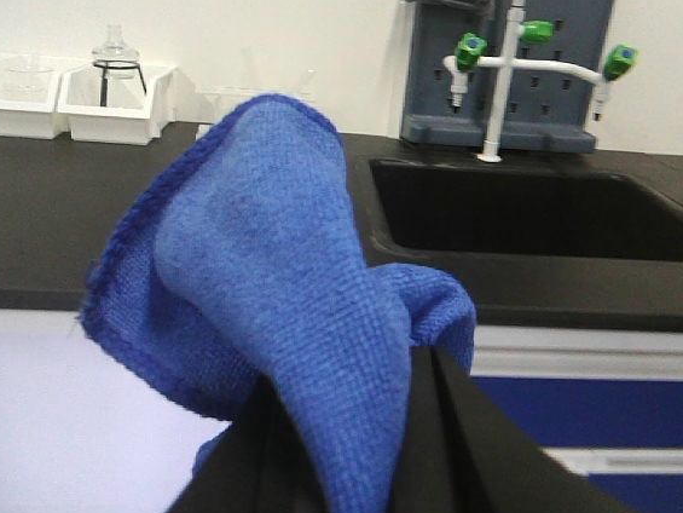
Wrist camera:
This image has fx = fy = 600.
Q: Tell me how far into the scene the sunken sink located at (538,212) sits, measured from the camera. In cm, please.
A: Around 118.5 cm.
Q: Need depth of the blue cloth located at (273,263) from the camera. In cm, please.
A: Around 11.3 cm.
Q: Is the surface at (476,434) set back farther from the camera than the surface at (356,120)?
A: No.
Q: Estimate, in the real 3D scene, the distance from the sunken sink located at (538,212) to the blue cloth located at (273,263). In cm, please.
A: Around 114.9 cm.
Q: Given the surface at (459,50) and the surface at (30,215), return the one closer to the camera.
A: The surface at (30,215).
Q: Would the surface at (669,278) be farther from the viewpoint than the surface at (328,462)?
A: Yes.
